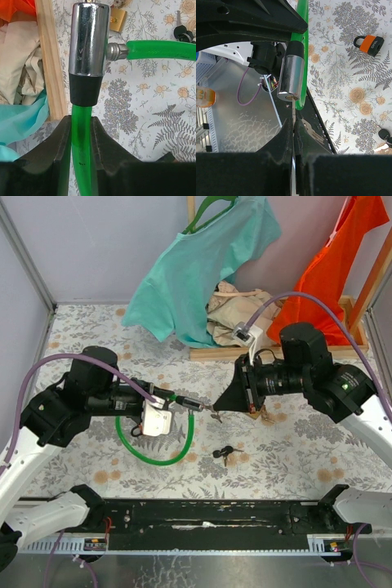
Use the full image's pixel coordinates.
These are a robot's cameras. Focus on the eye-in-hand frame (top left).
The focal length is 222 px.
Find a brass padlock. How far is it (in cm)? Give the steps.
Position in the image: (116, 18)
Endpoints: (114, 31), (119, 8)
Size in pixels = √((119 − 114)² + (31 − 8)²) = 24 px
True size ≈ 4.8 cm
Distance from the camera = focal length × true size / size in pixels = 222 × 4.8 / 24 = 44.4 cm
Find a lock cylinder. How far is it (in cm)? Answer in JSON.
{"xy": [88, 38], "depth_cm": 11.5}
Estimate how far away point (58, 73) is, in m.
0.58
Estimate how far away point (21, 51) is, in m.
0.56
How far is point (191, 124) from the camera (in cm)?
38.4
